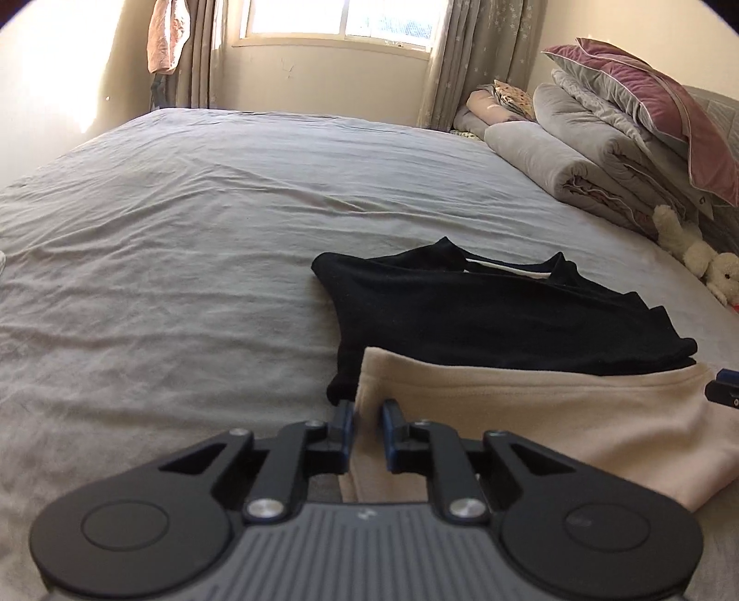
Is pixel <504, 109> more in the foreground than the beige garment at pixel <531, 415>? no
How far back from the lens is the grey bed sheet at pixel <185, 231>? ~314mm
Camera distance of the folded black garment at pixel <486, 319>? ~249mm
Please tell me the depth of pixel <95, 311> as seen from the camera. ~205mm
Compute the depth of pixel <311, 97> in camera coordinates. ~1980mm
